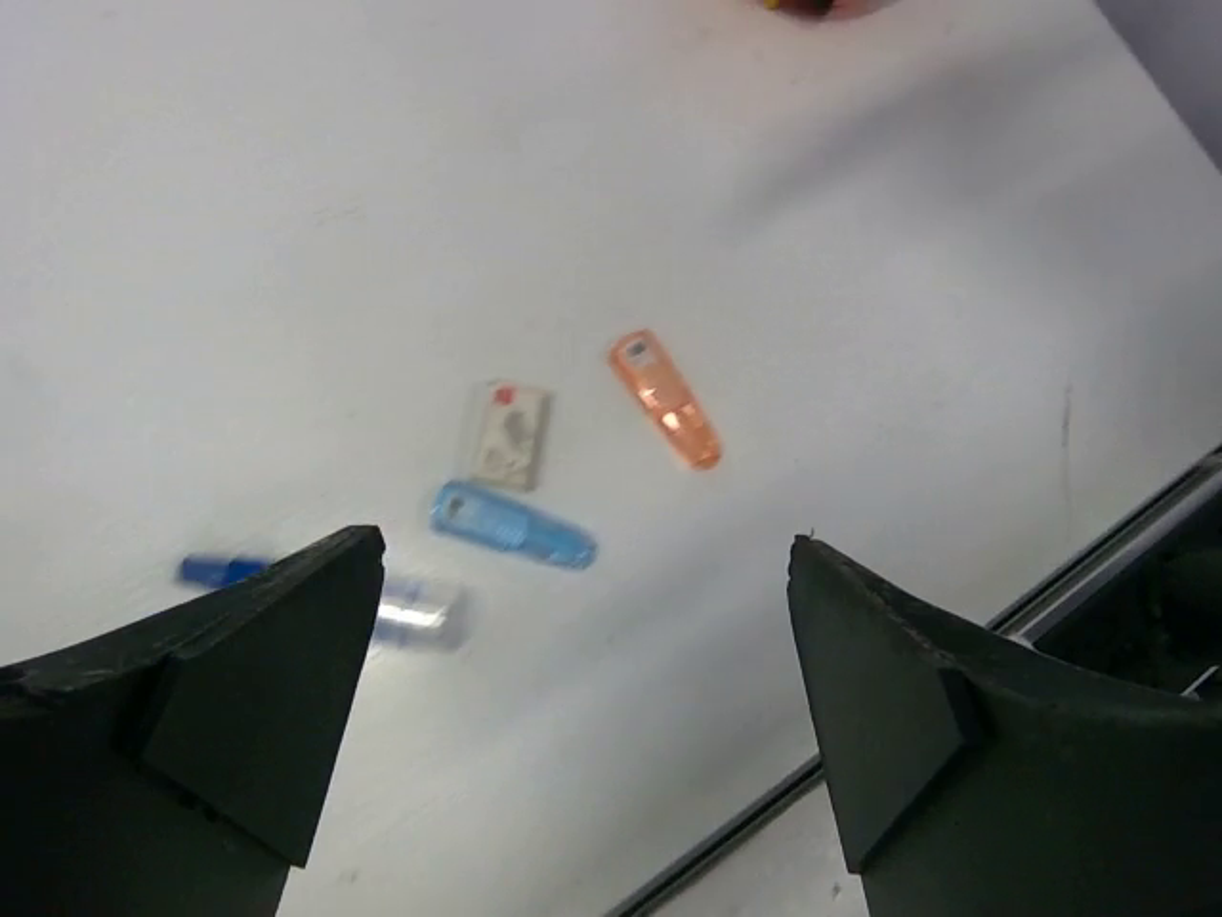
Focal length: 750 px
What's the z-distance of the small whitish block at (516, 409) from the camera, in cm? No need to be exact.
39
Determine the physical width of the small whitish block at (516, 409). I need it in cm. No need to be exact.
3
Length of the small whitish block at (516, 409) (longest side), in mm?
54
